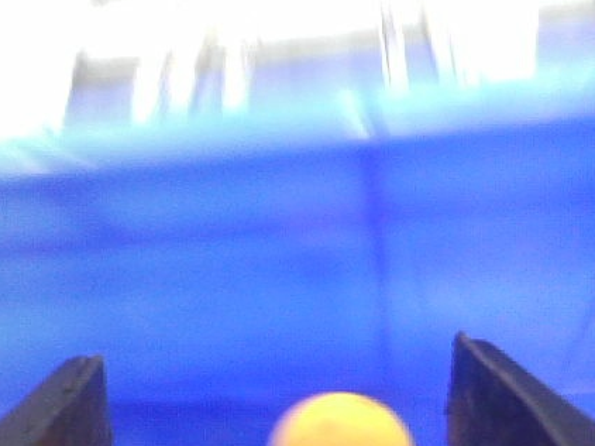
**Which sits in front relative to the camera, point (x=145, y=336) or point (x=556, y=78)?**
point (x=556, y=78)

**how far away is point (x=79, y=236) from the camera in this shot
In inches, please.**
7.5 inches

**Need depth of point (x=536, y=236) from the camera. In inches, please.**
7.8 inches

**What is the depth value of point (x=137, y=393) in inches?**
11.3 inches

**quick q: point (x=179, y=202) under 10 inches from the cam?**
yes

